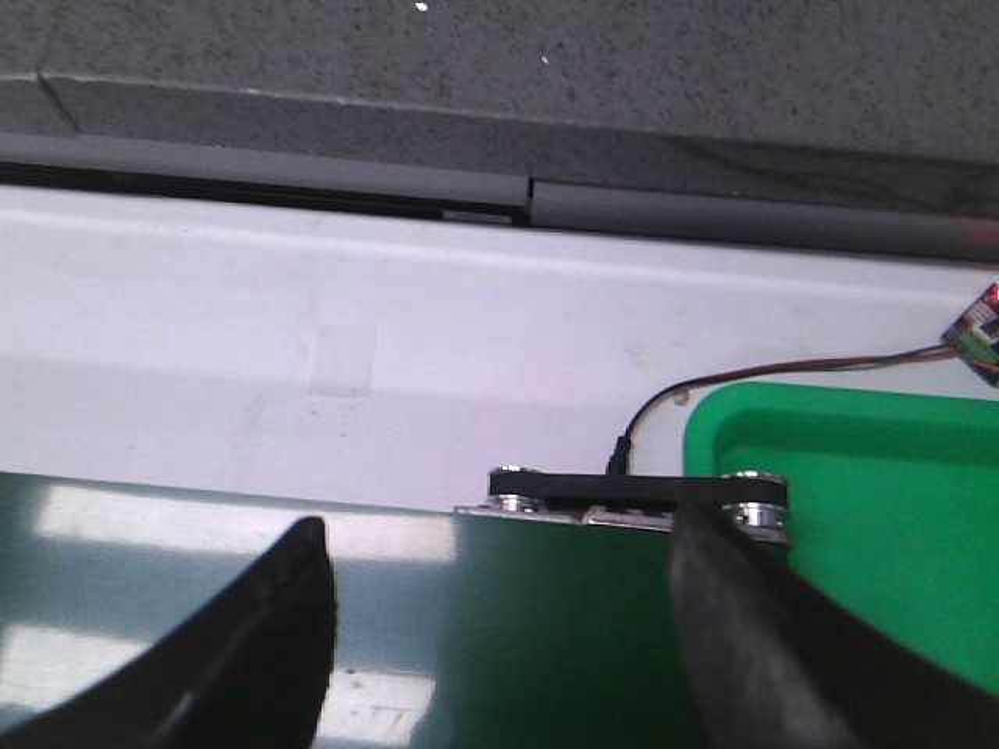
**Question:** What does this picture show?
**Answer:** It shows a dark green conveyor belt with a belt-and-pulley drive, next to a bright green tray on a white surface, with two dark gripper fingers in the foreground.

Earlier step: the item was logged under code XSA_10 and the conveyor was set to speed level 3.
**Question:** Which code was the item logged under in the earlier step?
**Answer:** XSA_10

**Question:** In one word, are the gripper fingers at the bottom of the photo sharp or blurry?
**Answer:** Blurry

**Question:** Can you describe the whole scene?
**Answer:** A shiny dark green conveyor surface runs along the bottom, with a black drive belt around two metal pulleys at its edge and a bright green tray to the right. Behind it is a white surface with a cable leading to a small circuit board, and a speckled grey surface runs across the top. Two dark, blurry gripper fingers reach in from the bottom.

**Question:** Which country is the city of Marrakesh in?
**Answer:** Morocco

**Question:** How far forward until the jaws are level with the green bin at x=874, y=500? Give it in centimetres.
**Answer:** 21.9 centimetres.

